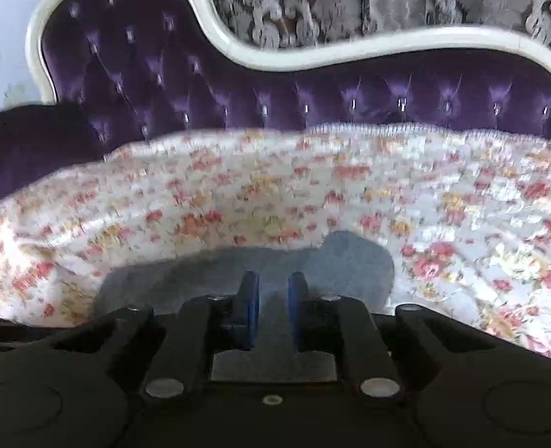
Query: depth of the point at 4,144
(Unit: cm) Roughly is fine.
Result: 59 centimetres
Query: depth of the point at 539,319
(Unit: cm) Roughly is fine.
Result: 21 centimetres
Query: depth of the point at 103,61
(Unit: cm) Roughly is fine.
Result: 73 centimetres
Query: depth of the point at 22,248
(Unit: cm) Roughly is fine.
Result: 39 centimetres
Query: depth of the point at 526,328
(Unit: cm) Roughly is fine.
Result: 20 centimetres
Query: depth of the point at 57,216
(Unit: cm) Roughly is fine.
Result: 47 centimetres
